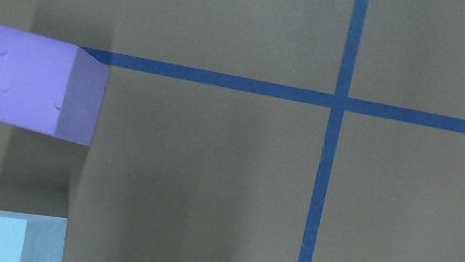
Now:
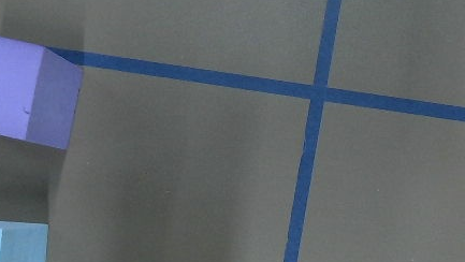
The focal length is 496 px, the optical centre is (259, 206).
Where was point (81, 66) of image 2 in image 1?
[108, 65]
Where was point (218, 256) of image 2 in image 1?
[233, 256]
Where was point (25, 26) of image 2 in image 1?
[55, 24]
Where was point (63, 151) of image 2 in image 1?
[87, 148]
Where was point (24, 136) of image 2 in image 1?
[53, 132]
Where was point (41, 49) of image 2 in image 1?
[75, 48]
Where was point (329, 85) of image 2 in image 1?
[349, 95]
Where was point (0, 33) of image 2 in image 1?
[32, 31]
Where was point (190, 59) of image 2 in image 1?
[215, 64]
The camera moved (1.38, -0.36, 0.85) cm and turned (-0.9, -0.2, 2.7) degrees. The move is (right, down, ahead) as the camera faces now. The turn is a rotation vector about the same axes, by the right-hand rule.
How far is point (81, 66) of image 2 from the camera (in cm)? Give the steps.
In image 1: (108, 65)
Lens distortion: small
With the camera's turn undone = (108, 65) rotated by (0.9, 0.2, -2.7) degrees = (103, 64)
Parallax in x = 103 - 81 = 22 px
Pixels from centre = 103 - 259 = -156 px
Depth = (focal length · move right - pixels from centre · move ahead) / parallax = (496 · 1.38 - (-156) · 0.85) / 22 = (684.48 - (-132.6)) / 22 = 817.08 / 22 = 37.1 cm
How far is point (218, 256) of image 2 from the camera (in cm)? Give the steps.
In image 1: (233, 256)
Lens distortion: small
With the camera's turn undone = (233, 256) rotated by (0.9, 0.2, -2.7) degrees = (237, 249)
Parallax in x = 237 - 218 = 19 px
Pixels from centre = 237 - 259 = -22 px
Depth = (focal length · move right - pixels from centre · move ahead) / parallax = (496 · 1.38 - (-22) · 0.85) / 19 = (684.48 - (-18.7)) / 19 = 703.18 / 19 = 37.0 cm
